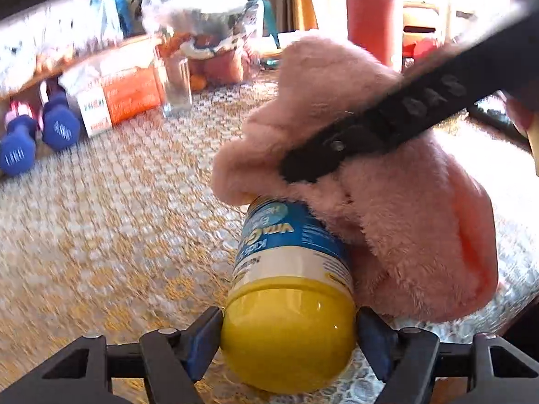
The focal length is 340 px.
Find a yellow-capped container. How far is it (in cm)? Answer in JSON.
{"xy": [289, 309], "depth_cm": 12.2}
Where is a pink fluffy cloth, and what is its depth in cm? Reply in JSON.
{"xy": [412, 218], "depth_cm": 13.7}
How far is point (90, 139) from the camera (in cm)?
42.5
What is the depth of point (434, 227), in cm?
13.5
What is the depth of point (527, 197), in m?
0.277
